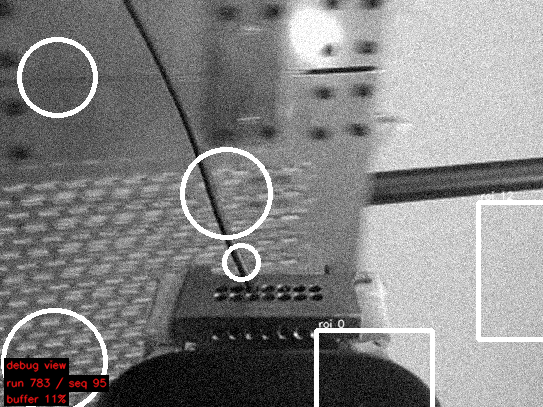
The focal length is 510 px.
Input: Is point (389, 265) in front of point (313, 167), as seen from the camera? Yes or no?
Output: No
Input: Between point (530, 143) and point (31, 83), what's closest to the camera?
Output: Point (31, 83)
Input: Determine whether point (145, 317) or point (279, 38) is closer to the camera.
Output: Point (279, 38)
